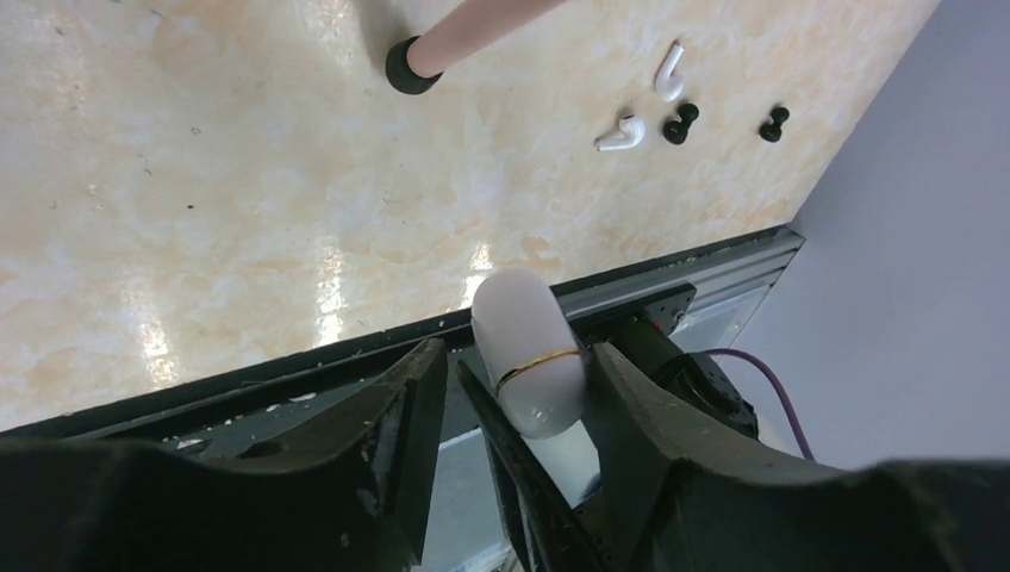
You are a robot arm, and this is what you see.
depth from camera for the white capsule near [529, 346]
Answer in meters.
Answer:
0.13 meters
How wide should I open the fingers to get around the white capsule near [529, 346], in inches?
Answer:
1 inch
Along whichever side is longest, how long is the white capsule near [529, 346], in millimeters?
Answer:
46 millimeters
